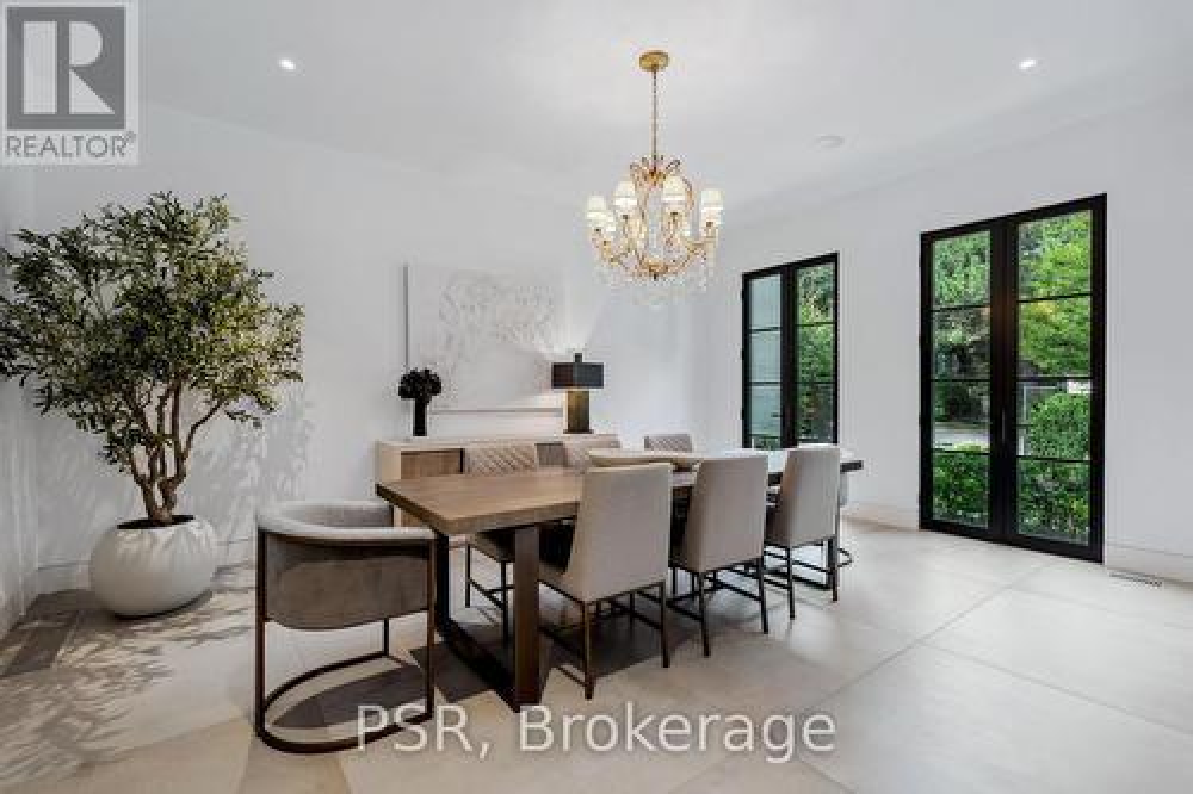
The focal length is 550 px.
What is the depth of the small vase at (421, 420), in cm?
452.3
